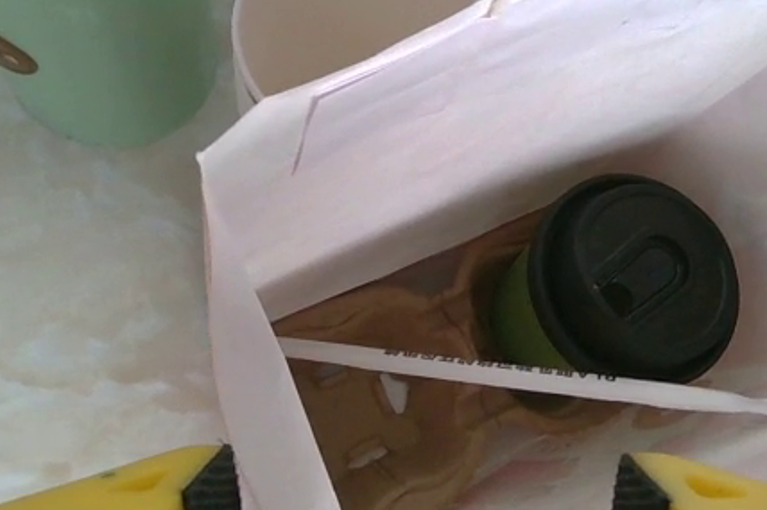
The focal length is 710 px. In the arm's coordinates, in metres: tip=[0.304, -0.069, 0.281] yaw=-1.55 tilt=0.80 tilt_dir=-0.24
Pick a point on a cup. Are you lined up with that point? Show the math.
Cup: pixel (622, 289)
Going straight down, the gripper lands at: (285, 459)
Error right in the image ≈ 0.113 m
Error up in the image ≈ 0.064 m
Image right, in the arm's axes = (cos(yaw), sin(yaw)) = (cos(-1.55), sin(-1.55)) = (0.021, -1.000)
Image up, in the arm's axes = (-sin(yaw), cos(yaw)) = (1.000, 0.021)
Move = error right · image right + error up · image up = 0.113 · (0.021, -1.000) + 0.064 · (1.000, 0.021) = (0.066, -0.112) m
Goal = tip + move = (0.304, -0.069) + (0.066, -0.112) = (0.370, -0.181) m
Distance to move = √(0.066² + (-0.112)²) = 0.130 m
Lined up (within 0.02 m)? 0.130 ≥ 0.02, so no
